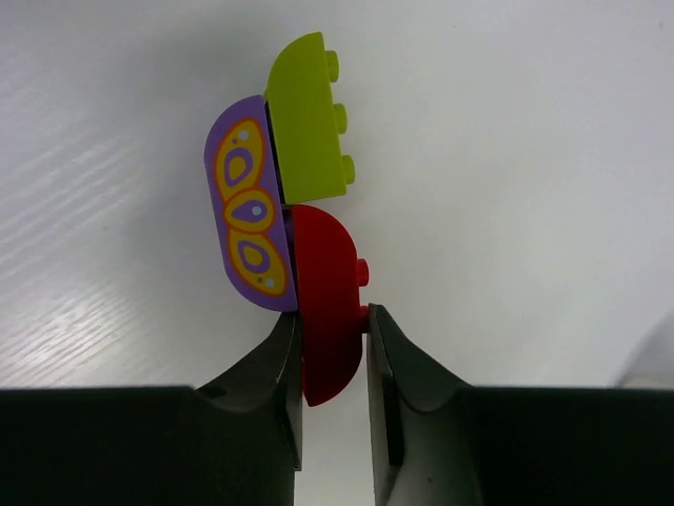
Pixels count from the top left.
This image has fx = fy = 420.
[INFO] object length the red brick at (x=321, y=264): 0.057 m
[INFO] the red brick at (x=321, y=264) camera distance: 0.123 m
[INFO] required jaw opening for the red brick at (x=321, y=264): 0.018 m
